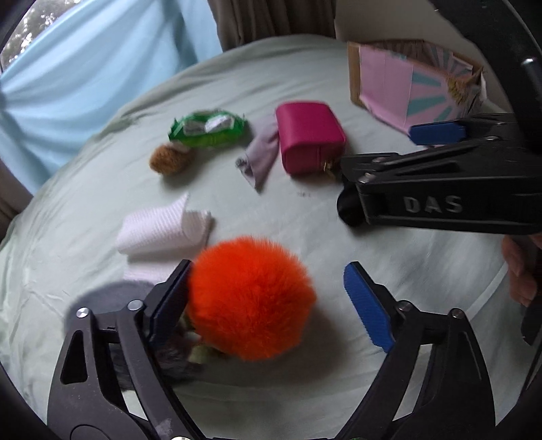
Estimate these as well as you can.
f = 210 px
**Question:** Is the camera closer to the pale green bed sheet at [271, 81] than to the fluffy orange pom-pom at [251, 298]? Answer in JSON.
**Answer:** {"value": false}

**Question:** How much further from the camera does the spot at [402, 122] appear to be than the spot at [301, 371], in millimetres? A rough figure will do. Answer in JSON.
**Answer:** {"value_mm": 100}

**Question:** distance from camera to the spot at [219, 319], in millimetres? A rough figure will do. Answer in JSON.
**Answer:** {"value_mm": 86}

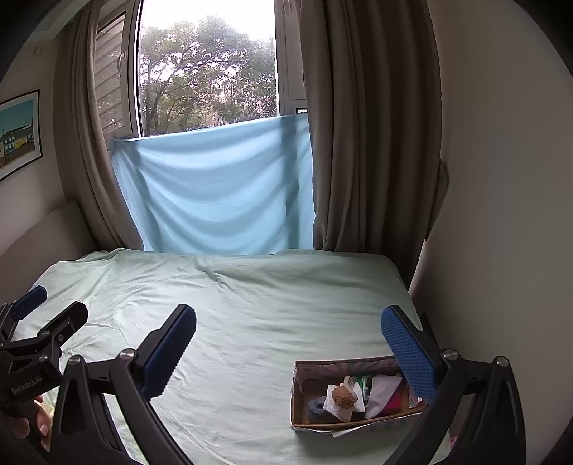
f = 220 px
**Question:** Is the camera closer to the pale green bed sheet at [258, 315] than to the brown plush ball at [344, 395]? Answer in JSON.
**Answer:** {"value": false}

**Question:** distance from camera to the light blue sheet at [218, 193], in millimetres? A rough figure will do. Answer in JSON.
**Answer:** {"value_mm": 980}

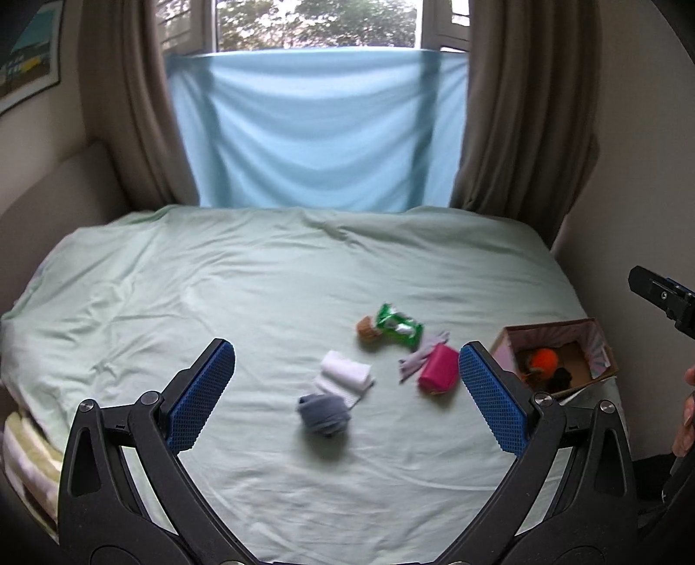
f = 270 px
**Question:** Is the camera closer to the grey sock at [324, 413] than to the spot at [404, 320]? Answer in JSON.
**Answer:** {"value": true}

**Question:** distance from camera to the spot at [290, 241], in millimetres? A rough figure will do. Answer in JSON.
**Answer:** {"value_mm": 762}

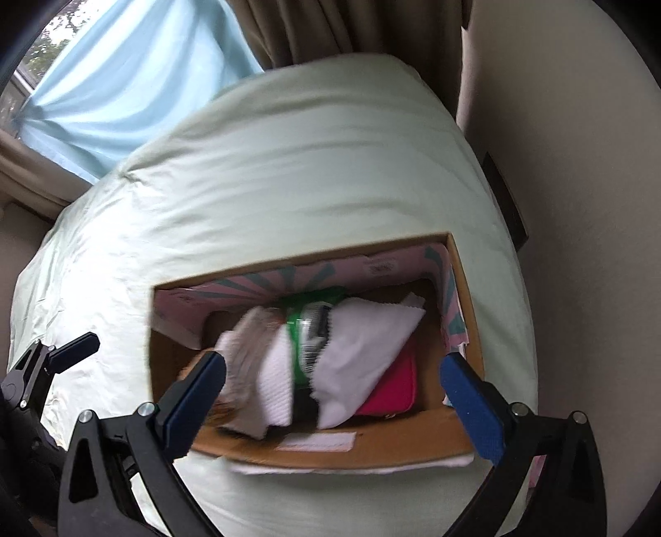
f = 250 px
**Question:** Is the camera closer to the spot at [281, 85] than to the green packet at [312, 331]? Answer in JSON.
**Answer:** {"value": false}

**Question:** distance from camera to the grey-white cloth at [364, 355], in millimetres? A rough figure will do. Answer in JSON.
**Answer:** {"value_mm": 194}

